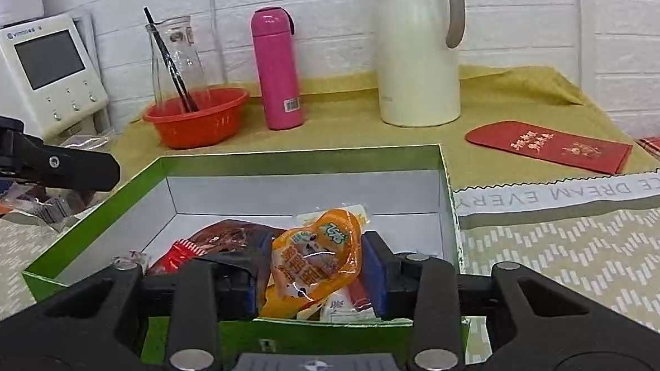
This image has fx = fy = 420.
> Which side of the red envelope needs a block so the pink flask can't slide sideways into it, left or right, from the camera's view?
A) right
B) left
B
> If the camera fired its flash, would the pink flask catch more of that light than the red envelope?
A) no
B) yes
A
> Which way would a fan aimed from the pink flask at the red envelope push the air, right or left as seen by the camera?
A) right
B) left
A
